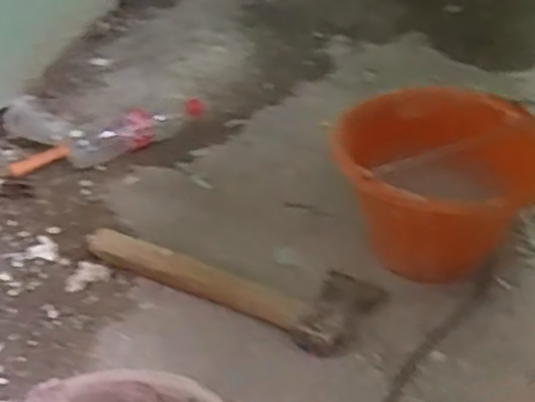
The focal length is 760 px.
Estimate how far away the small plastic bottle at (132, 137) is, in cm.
121.5
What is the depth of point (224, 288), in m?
0.94
